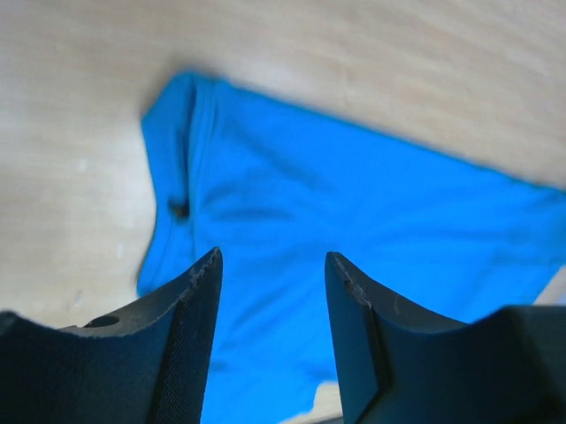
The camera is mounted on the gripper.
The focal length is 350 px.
depth of the spot at pixel column 144, row 299: 3.6 inches
the spot at pixel column 144, row 299 / the spot at pixel column 325, row 373 distance: 16.4 inches
depth of the spot at pixel column 301, row 91: 9.6 inches
the spot at pixel column 226, row 328-the spot at pixel column 17, row 116 closer to camera: the spot at pixel column 17, row 116
the spot at pixel column 410, row 194 camera distance: 13.2 inches
the spot at pixel column 325, row 373/the spot at pixel column 76, row 96 farther from lens: the spot at pixel column 325, row 373
line length the spot at pixel column 17, row 116 to the spot at pixel column 76, row 96: 1.3 inches
